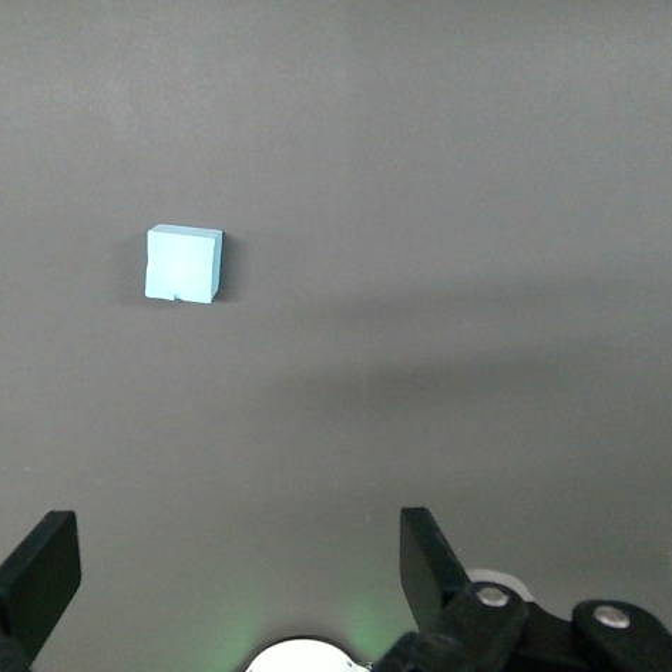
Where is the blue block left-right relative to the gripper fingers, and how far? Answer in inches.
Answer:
left: 2.9
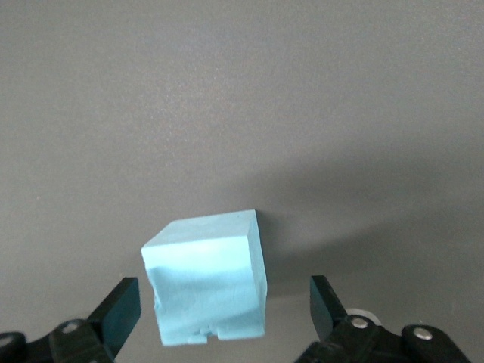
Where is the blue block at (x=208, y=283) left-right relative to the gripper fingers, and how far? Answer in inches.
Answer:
left: 0.3
